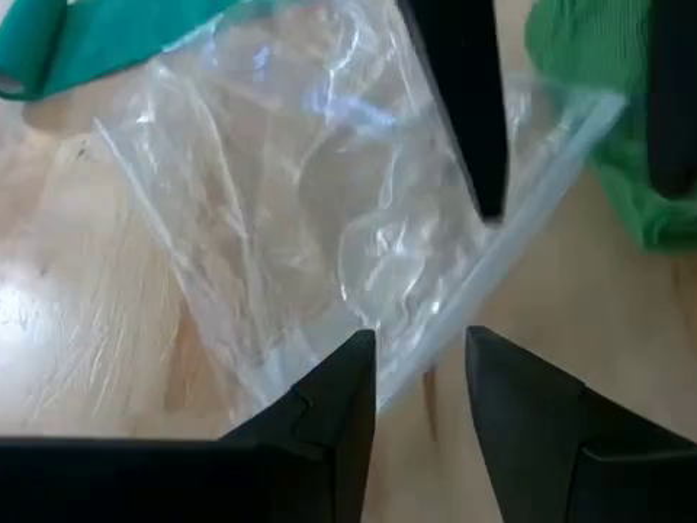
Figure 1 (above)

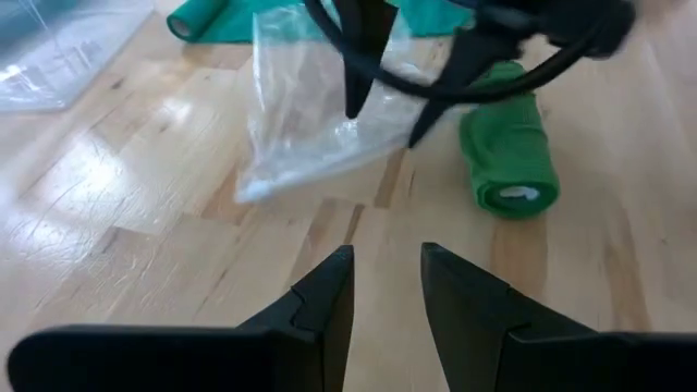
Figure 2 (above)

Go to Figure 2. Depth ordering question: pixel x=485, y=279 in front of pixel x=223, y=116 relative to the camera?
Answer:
Yes
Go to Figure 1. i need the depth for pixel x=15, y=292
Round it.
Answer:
Pixel x=15, y=292 sits about 0.23 metres away.
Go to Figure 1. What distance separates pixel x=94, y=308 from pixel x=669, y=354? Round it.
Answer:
Looks like 0.22 metres.
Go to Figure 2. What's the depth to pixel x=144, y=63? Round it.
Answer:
The depth is 0.36 metres.
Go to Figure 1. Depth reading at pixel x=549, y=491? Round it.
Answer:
It's 0.06 metres away.
